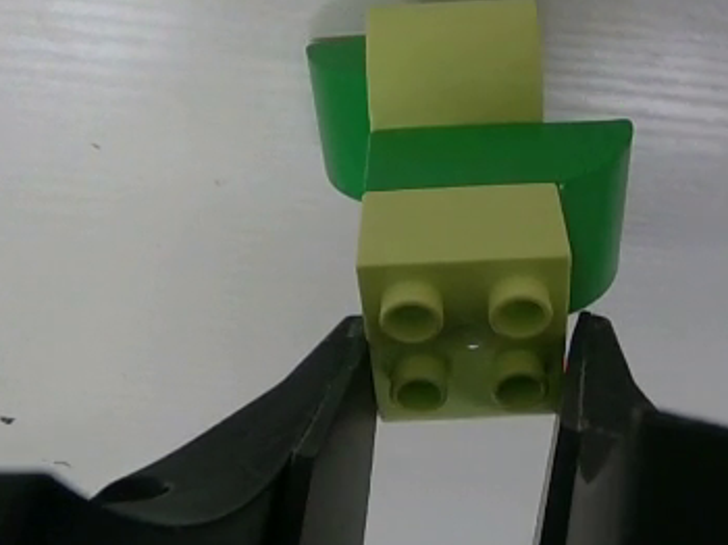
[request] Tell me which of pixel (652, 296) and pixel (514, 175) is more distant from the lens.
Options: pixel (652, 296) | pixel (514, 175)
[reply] pixel (652, 296)
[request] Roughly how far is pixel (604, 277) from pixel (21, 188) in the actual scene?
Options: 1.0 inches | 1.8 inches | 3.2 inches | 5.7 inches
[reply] 5.7 inches
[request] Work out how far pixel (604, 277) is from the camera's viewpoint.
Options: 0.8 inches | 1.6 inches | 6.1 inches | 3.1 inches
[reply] 6.1 inches
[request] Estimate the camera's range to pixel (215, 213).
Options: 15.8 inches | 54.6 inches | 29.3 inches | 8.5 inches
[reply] 8.5 inches
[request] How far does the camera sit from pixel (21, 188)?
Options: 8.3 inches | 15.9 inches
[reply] 8.3 inches
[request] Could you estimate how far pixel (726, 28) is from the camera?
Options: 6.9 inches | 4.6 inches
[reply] 6.9 inches
